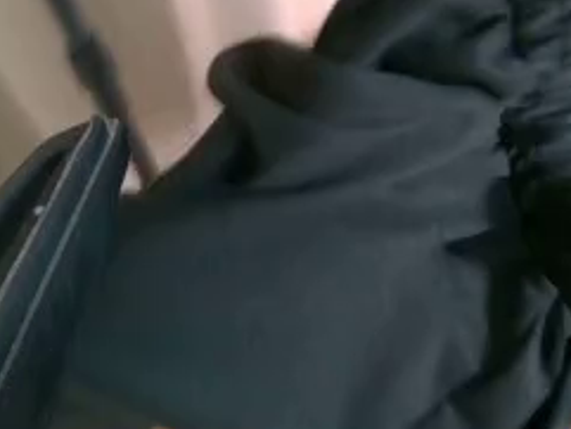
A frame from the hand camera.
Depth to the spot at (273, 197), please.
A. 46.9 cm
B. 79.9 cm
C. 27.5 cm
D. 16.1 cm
C
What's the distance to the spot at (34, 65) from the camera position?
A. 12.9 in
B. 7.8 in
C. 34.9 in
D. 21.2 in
C
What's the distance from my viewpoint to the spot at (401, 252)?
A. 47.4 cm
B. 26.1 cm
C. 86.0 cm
B
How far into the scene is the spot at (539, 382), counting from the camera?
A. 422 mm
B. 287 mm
B
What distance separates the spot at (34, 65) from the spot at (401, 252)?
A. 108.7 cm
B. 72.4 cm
B
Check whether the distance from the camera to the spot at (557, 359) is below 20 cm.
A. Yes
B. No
B
